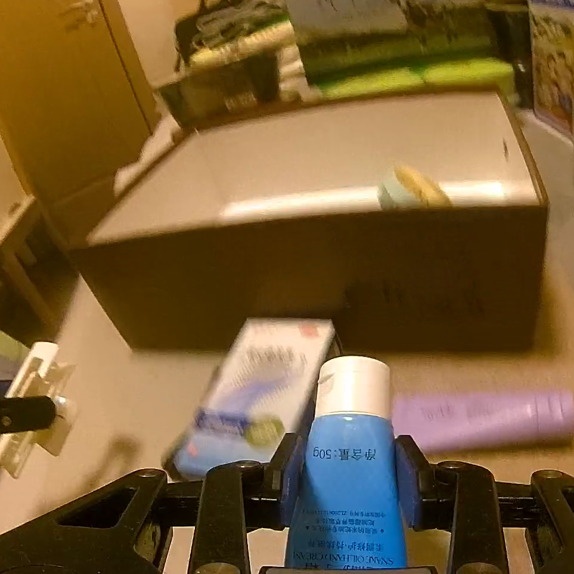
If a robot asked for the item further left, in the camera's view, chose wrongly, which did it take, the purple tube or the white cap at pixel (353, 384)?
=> The purple tube
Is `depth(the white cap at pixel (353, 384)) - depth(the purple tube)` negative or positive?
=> Negative
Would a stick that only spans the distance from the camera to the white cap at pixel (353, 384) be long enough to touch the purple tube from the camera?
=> No
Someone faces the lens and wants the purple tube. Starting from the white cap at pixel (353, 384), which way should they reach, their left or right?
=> Left
